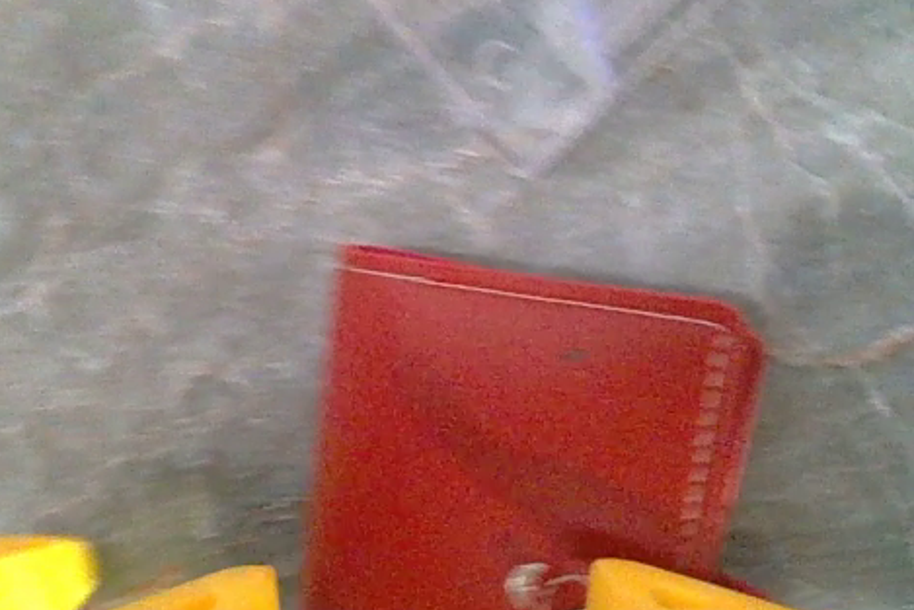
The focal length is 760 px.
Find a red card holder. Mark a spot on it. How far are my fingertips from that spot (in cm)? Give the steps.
Where the fingertips would meet: pixel (429, 596), depth ≈ 9.3 cm
Red card holder: pixel (542, 423), depth ≈ 12.8 cm
Ahead = object depth - fingertip depth = 12.8 - 9.3 = 3.5 cm
Right of the fingertips ≈ 1.9 cm
Down from the fingertips ≈ -1.6 cm
Straight-line distance = sqrt(ahead^2 + right^2 + down^2) = sqrt(3.5^2 + 1.9^2 + (-1.6)^2) = 4.3 cm
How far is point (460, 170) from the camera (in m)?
0.146
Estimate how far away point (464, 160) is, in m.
0.145
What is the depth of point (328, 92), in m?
0.159
